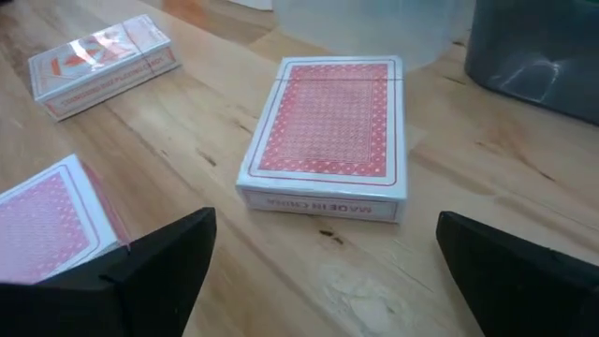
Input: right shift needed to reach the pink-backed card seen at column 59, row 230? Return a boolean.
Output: false
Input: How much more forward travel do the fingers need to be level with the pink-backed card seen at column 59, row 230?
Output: 0.8 cm
